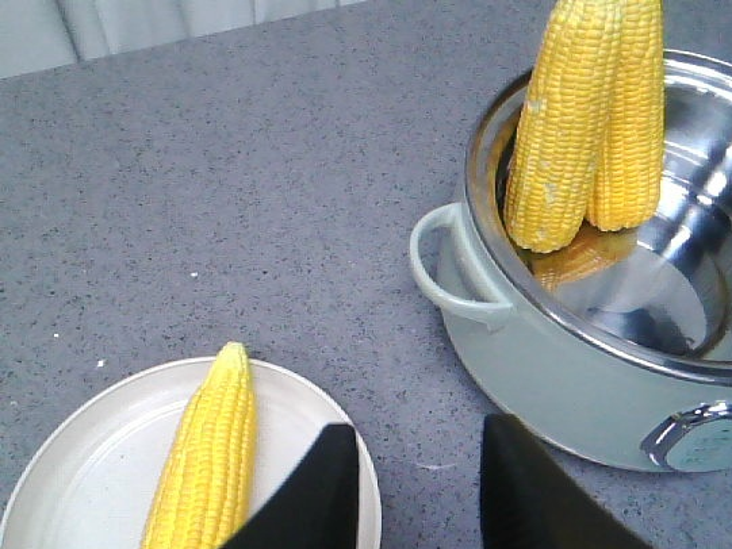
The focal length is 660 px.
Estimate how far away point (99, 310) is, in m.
0.44
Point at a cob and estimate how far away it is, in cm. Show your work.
Pixel: (199, 507)
Edge pixels: (162, 470), (247, 497)
Size in the image = sqrt((247 - 162)^2 + (497 - 470)^2) = 89 px
Actual size: about 4.5 cm
Depth = focal length * actual size / size in the image = 660 * 4.5 / 89 = 33.4 cm
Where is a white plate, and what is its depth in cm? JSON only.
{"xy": [79, 503], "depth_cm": 36.9}
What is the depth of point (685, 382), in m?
0.31
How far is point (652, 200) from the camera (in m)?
0.43
